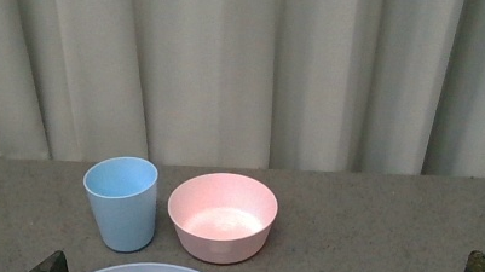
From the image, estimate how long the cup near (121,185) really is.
10.3cm or so.

